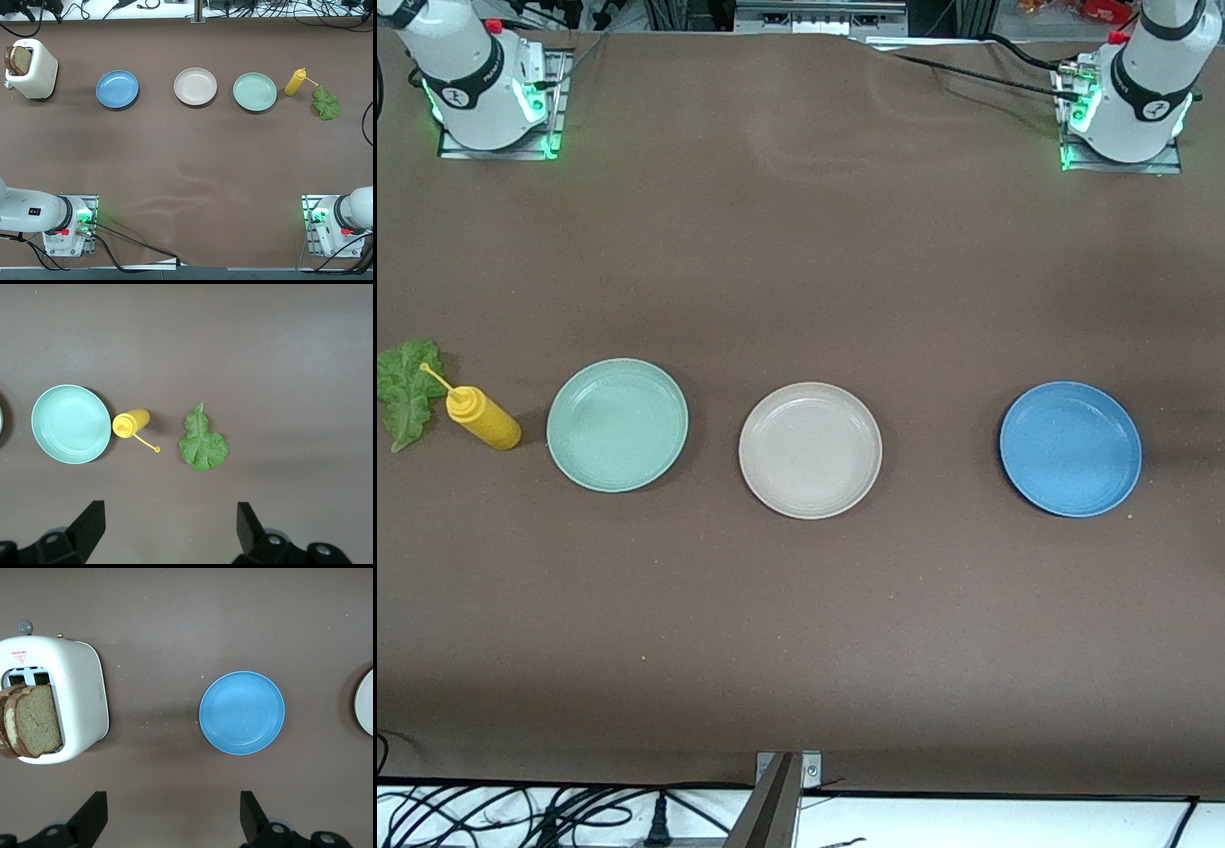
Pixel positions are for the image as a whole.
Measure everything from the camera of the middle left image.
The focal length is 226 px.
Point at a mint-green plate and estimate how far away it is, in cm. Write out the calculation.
Position in the image: (71, 424)
Edges: (42, 394), (101, 454)
Span in pixels = √((101 − 42)² + (454 − 394)²) = 84 px
Actual span ≈ 20.0 cm
Distance from the camera = focal length × actual span / span in pixels = 226 × 20.0 / 84 = 53.8 cm
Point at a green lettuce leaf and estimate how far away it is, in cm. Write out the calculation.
Position in the image: (203, 441)
Edges: (186, 419), (215, 466)
Span in pixels = √((215 − 186)² + (466 − 419)²) = 55 px
Actual span ≈ 14.0 cm
Distance from the camera = focal length × actual span / span in pixels = 226 × 14.0 / 55 = 57.5 cm
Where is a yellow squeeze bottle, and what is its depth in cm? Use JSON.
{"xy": [131, 423], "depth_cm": 42.0}
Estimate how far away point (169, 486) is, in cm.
59.6
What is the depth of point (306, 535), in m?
0.61
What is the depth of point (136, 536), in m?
0.63
